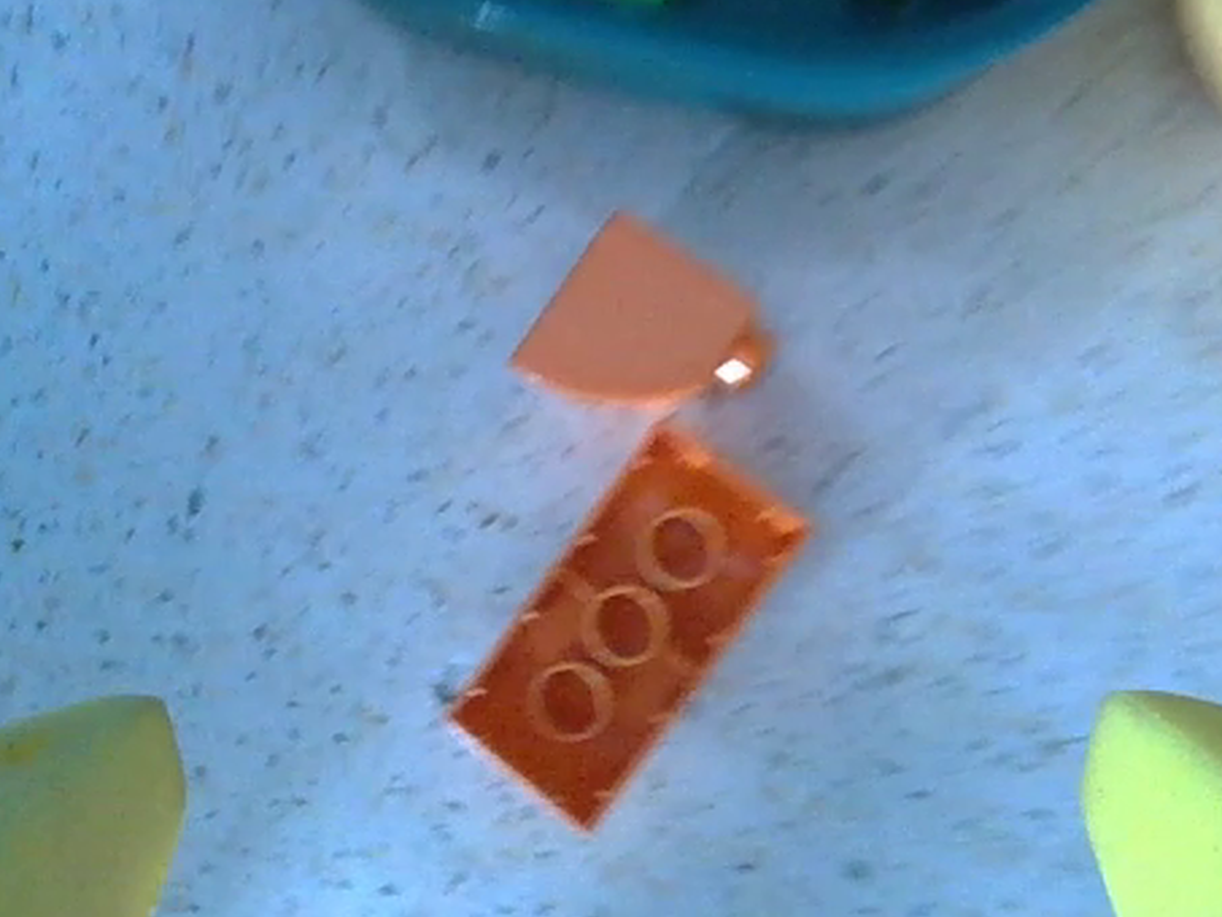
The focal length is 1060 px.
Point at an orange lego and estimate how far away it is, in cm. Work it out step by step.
Pixel: (683, 546)
Edge pixels: (516, 773), (737, 474)
Size in the image = sqrt((737 - 516)^2 + (773 - 474)^2) = 372 px
Real size: about 6.2 cm
Distance = focal length * real size / size in the image = 1060 * 6.2 / 372 = 17.7 cm
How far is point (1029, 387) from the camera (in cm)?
19.0
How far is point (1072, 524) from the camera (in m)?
0.187
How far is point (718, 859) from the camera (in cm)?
19.2
